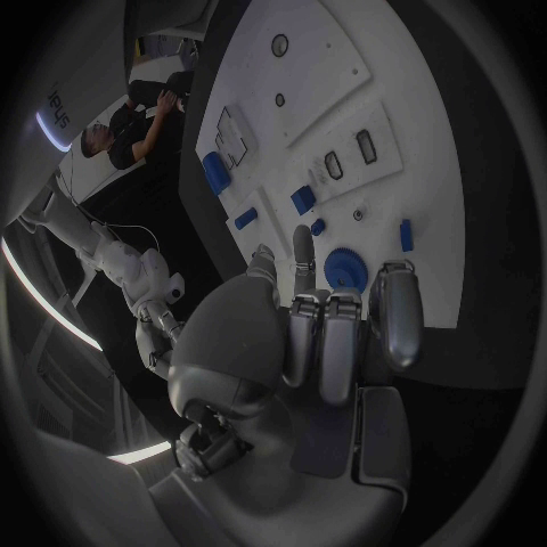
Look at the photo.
Query: which one is more distant pixel (321, 197) or pixel (245, 245)
Format: JSON
Result: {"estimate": "pixel (245, 245)"}
Query: Which is at less depth: pixel (222, 237) or the gear @ (345, 270)? Format: JSON
Result: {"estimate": "gear @ (345, 270)"}
Query: Estimate the depth separation of pixel (243, 106) relative to pixel (362, 188). Measure in cm. Format: JSON
Result: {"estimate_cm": 3.4}
